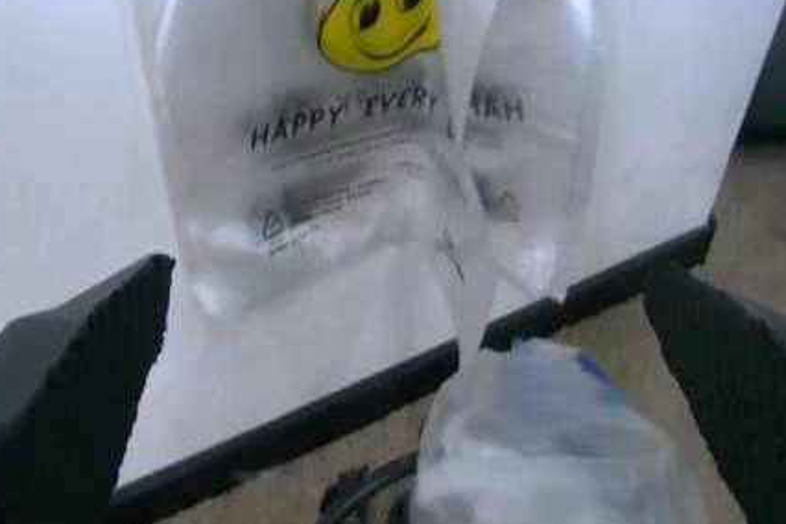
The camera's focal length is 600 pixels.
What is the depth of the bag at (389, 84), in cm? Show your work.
Real size ≈ 28.5 cm
Opposite edges: (146, 84), (582, 84)
Size in the image = 582 - 146 = 436 px
Distance = focal length · real size / size in the image = 600 · 28.5 / 436 = 39.2 cm
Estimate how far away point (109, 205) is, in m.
0.416
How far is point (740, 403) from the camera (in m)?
0.098
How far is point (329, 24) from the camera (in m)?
0.399
